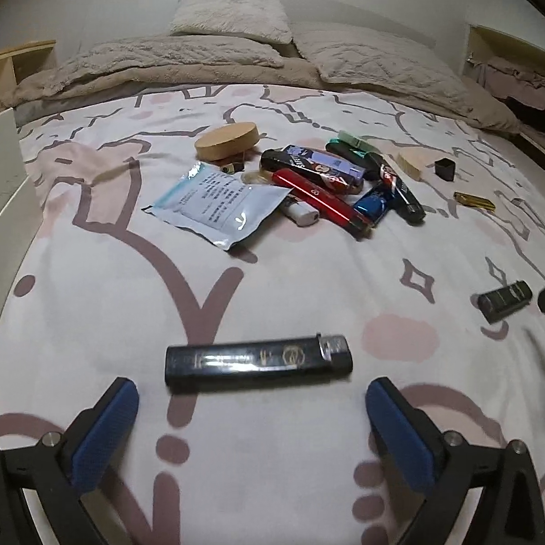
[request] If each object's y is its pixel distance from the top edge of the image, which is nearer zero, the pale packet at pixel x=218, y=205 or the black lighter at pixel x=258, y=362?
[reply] The pale packet
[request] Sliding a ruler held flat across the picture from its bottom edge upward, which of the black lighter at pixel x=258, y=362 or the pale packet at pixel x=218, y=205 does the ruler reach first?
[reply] The black lighter
